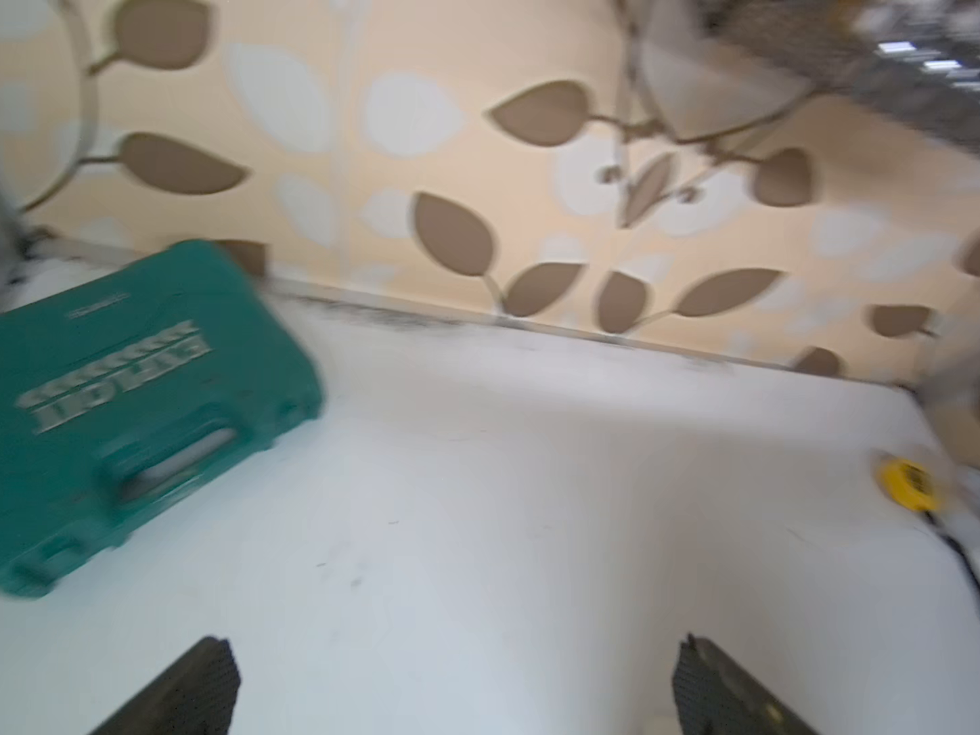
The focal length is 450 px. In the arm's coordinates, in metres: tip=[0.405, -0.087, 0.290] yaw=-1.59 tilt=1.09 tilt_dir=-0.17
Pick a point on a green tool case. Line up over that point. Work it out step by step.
Green tool case: pixel (73, 407)
Where the gripper would land: (351, 713)
Gap right in the picture ≈ -0.219 m
Gap up in the picture ≈ 0.169 m
Picture right, in the arm's axes = (cos(yaw), sin(yaw)) = (cos(-1.59), sin(-1.59)) = (-0.019, -1.000)
Picture up, in the arm's axes = (-sin(yaw), cos(yaw)) = (1.000, -0.019)
Move = gap right × picture right + gap up × picture up = -0.219 × (-0.019, -1.000) + 0.169 × (1.000, -0.019) = (0.173, 0.216) m
New position = tip + move = (0.405, -0.087) + (0.173, 0.216) = (0.578, 0.129) m
Length of the move = √(0.173² + 0.216²) = 0.277 m
Already lined up (within 0.02 m)? 0.277 ≥ 0.02, so no
